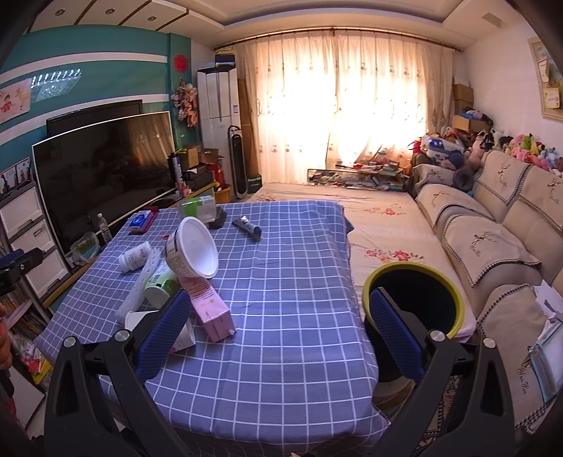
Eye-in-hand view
The camera depth at the spot at (260, 46) is 2.1 m.
Straight-line distance, the spot at (448, 253) to the spot at (229, 102): 2.7 m.
The spot at (270, 394) appears at a camera distance of 0.2 m.
The distance from the camera to the spot at (229, 102) comes out to 2.3 m.
